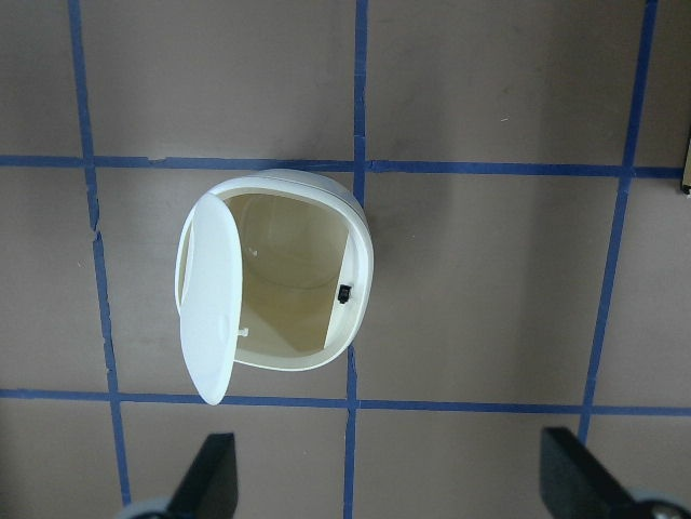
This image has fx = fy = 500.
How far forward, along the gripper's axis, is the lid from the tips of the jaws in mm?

123 mm.

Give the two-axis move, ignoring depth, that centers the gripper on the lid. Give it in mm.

88 mm to the left, 29 mm up.

